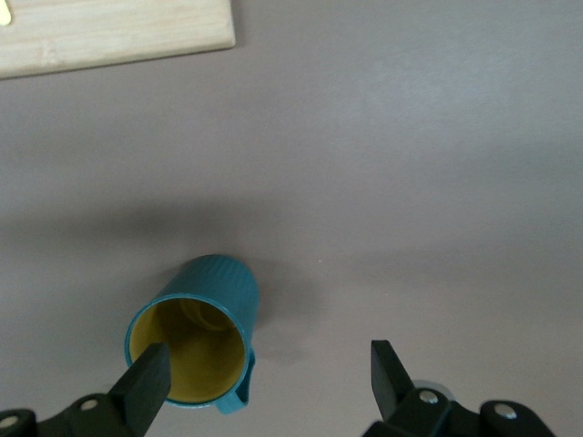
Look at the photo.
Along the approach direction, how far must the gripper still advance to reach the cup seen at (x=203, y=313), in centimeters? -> 14.7 cm.
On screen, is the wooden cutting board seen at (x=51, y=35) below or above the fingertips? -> Above.
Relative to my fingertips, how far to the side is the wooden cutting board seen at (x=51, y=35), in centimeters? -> Left 17.1 cm.
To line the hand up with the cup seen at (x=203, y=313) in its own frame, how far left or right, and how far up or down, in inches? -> Left 2.7 in, down 1.6 in.
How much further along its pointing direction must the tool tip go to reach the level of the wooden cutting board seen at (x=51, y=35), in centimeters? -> 12.4 cm.
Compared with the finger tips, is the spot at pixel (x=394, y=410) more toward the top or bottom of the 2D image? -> Bottom.
